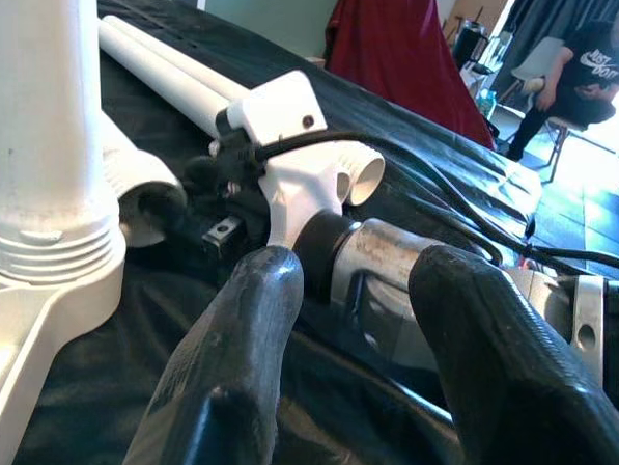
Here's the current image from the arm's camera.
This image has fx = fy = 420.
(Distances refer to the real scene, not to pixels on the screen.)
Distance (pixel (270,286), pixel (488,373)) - 4 centimetres.
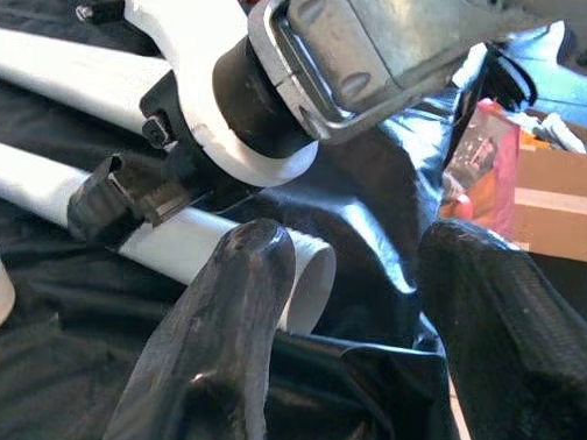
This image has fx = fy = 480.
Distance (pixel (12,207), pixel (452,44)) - 27 centimetres.
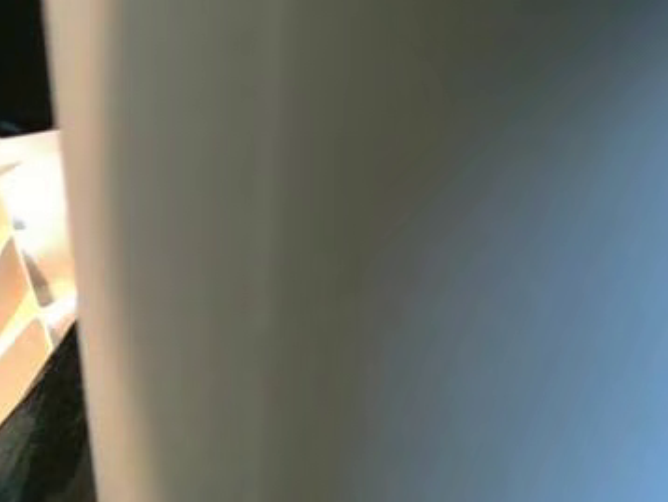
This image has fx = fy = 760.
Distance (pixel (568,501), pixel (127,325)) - 4 centimetres.
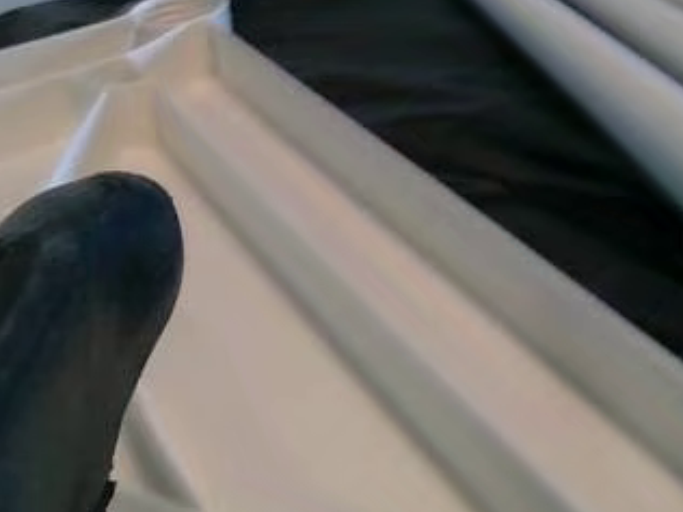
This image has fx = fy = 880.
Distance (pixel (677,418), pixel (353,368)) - 9 centimetres.
